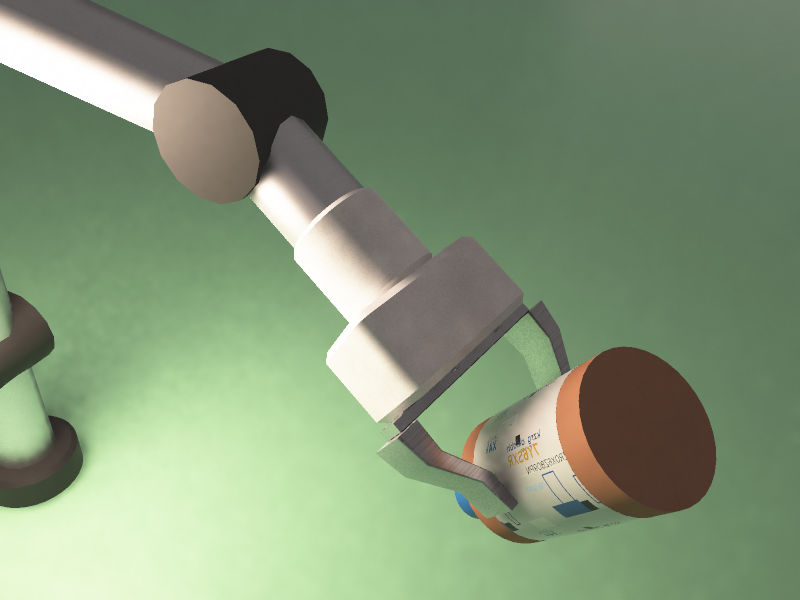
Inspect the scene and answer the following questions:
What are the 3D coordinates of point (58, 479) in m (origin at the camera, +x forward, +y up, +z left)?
(0.539, -0.156, 0.297)

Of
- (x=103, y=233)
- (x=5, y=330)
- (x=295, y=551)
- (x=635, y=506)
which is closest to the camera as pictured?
(x=635, y=506)

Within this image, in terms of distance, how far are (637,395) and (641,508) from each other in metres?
0.044

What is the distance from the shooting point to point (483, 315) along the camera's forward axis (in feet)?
0.960

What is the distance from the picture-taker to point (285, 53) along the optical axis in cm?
32.9

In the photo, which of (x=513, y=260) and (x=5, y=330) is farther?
(x=513, y=260)

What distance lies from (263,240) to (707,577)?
68.6 cm

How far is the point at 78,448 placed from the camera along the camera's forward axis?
0.563 m

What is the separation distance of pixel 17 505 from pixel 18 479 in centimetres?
2.9

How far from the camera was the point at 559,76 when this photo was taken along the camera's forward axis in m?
1.761

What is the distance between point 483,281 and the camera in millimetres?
302

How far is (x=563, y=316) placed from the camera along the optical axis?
0.848m

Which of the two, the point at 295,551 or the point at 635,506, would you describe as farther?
the point at 295,551

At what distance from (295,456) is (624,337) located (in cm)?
46.8

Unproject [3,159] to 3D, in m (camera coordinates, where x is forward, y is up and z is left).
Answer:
(1.020, 0.231, 0.653)

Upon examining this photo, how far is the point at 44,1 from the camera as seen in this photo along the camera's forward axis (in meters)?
0.295

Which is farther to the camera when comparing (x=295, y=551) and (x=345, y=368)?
(x=295, y=551)

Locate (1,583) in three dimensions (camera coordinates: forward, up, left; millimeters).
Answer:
(485, -222, 312)

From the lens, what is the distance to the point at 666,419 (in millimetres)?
248

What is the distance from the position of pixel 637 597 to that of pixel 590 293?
458 millimetres

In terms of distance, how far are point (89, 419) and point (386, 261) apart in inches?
18.55

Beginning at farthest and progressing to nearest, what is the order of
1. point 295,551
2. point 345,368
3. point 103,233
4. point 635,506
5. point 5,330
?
point 103,233
point 295,551
point 5,330
point 345,368
point 635,506

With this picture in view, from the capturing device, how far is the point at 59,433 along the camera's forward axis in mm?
561
